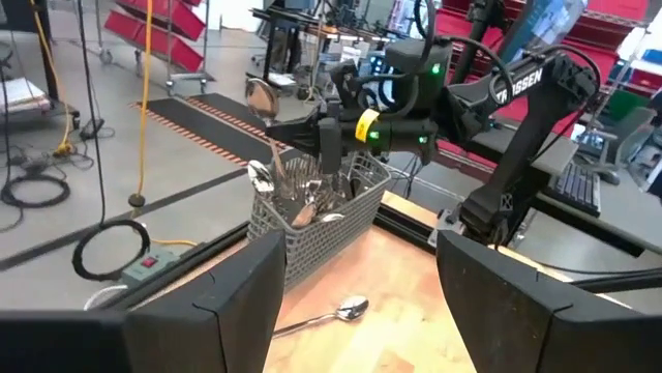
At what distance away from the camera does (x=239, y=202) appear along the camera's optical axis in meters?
2.24

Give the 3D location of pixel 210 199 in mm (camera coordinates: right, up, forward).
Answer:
(-803, -63, 2180)

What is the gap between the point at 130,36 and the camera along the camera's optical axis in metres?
3.60

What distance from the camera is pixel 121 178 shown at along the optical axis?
2.13 metres

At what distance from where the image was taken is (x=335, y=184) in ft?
1.79

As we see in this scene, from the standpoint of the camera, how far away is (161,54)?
11.770 ft

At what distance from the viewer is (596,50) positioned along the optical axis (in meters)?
2.03

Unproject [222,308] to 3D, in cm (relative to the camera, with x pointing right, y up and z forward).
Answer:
(-2.0, -2.2, 6.1)

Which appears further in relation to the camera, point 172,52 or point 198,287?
point 172,52

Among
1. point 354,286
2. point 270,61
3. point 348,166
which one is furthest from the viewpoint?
point 270,61

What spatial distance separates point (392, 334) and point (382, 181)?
27.6 centimetres

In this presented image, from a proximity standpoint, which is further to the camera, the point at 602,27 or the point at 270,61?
the point at 270,61

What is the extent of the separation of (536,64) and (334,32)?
14.831 ft

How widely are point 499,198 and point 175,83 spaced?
13.555 feet

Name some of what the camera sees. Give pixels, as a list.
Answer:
- grey wire-mesh basket (314, 224)

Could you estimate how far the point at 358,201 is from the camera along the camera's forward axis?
59.1 centimetres

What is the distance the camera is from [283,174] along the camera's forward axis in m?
0.49

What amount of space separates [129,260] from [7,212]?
2.375 feet
